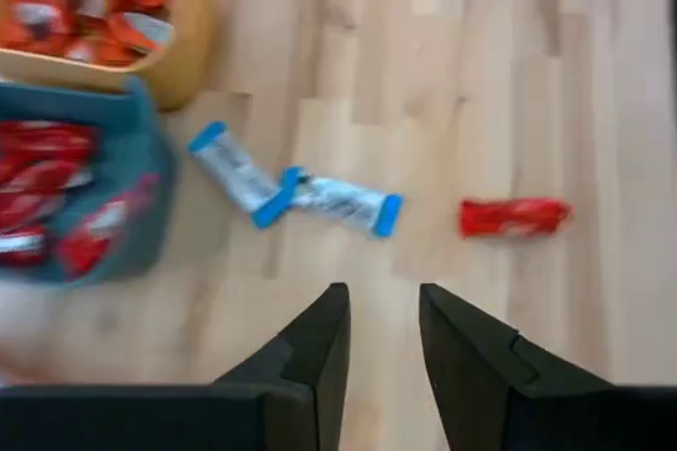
In order to align with the yellow bin at pixel (171, 68), should the arm translate left or right?
A: right
B: left
Answer:
B
Relative to the hand, does the red candy at pixel (522, 217) fall on the left or right?
A: left
B: right
Answer:
B
After a 100 millimeters push forward along its pointing axis, is the end effector still shy of the yellow bin at pixel (171, 68)?
A: Yes
B: No
Answer:
A
up or down, end-effector frame, gripper line to the yellow bin at pixel (171, 68), how far
A: 65 millimeters up
B: 65 millimeters down
Answer:
A
